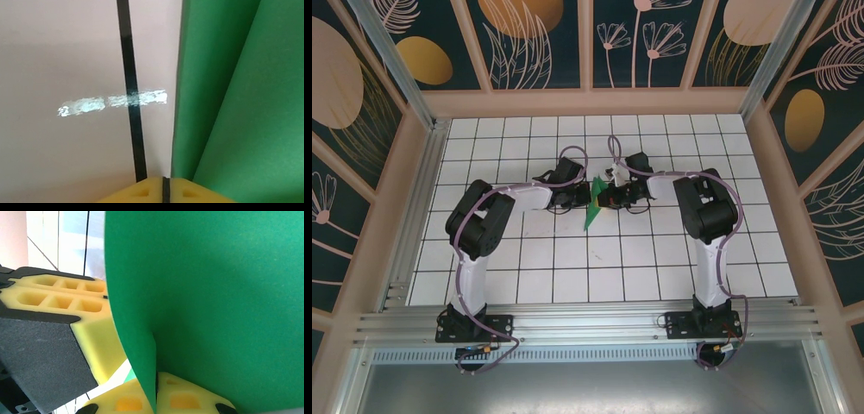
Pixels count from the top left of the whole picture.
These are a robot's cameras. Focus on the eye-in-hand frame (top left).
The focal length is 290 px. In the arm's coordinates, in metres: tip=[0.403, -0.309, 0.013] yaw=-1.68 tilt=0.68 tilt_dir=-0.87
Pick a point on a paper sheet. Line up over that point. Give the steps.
Paper sheet: at (274, 93)
Spot straight below the gripper: (161, 190)
Offset right in the image ~ 0.020 m
Offset up in the image ~ 0.032 m
Image right, in the arm's axes = (cos(yaw), sin(yaw)) = (cos(-1.68), sin(-1.68)) = (-0.109, -0.994)
Image up, in the arm's axes = (-sin(yaw), cos(yaw)) = (0.994, -0.109)
Move = offset right * image right + offset up * image up = 0.020 * (-0.109, -0.994) + 0.032 * (0.994, -0.109) = (0.030, -0.023) m
Goal = tip + move = (0.403, -0.309) + (0.030, -0.023) = (0.433, -0.332) m
Distance to move = sqrt(0.030**2 + (-0.023)**2) = 0.038 m
Lined up before the move (within 0.02 m)? 0.038 >= 0.02, so no
